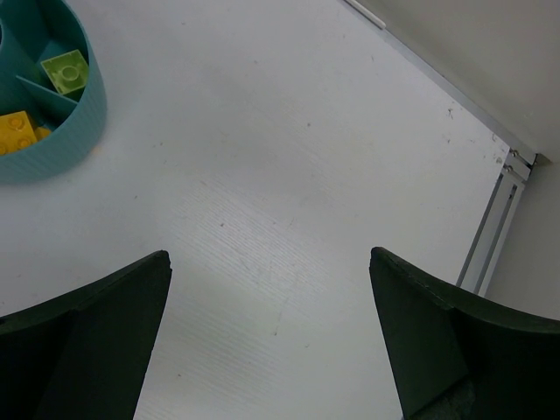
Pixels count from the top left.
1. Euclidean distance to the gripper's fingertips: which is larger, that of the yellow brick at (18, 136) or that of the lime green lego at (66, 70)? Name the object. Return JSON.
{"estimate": "lime green lego"}
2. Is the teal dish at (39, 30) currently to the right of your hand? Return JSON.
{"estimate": false}
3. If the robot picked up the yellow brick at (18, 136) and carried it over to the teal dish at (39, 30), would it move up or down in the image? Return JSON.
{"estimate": "up"}
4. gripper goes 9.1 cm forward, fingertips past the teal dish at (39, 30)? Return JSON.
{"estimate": false}
